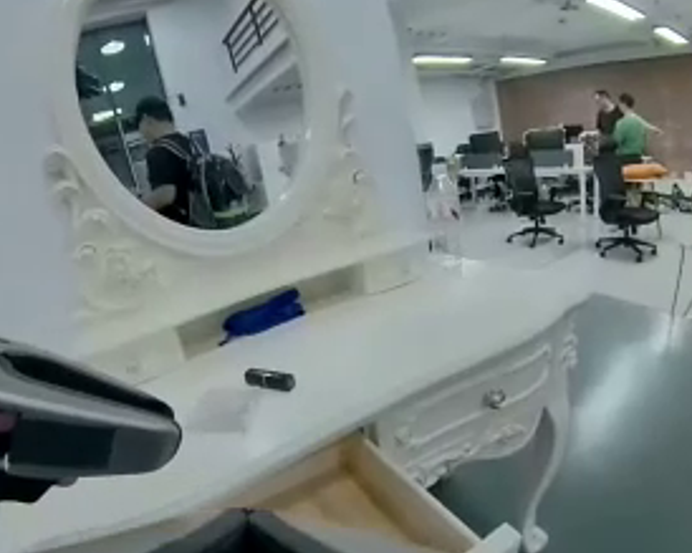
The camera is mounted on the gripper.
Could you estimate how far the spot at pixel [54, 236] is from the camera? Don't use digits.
fifty-five centimetres
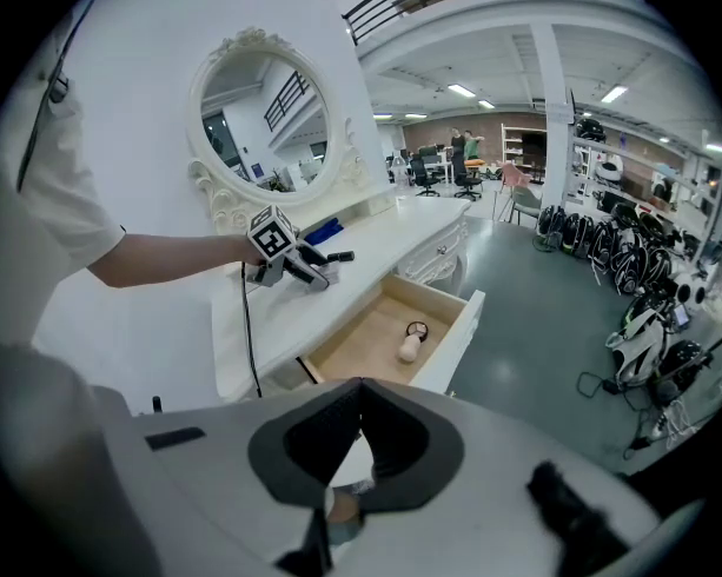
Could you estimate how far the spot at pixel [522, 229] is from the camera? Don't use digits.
one hundred seventy-five centimetres
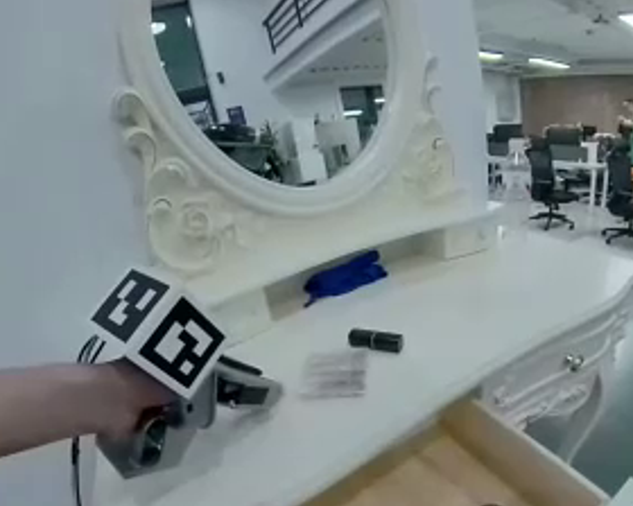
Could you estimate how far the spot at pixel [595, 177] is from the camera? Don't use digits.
four hundred thirteen centimetres
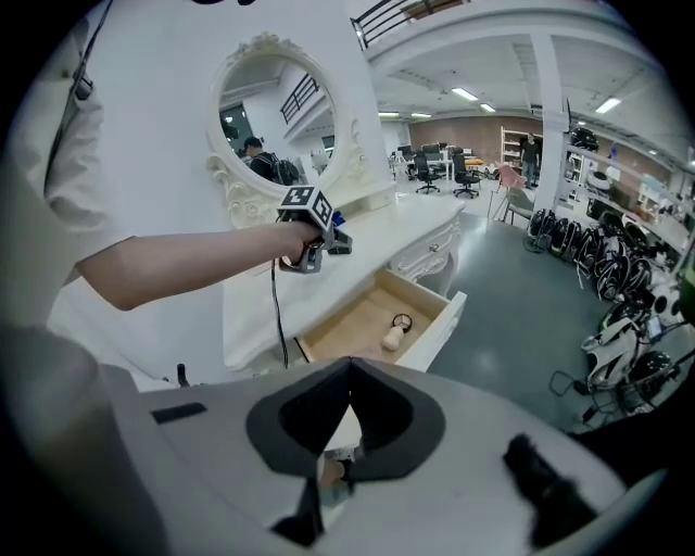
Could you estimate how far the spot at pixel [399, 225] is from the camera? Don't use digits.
fifty-four centimetres
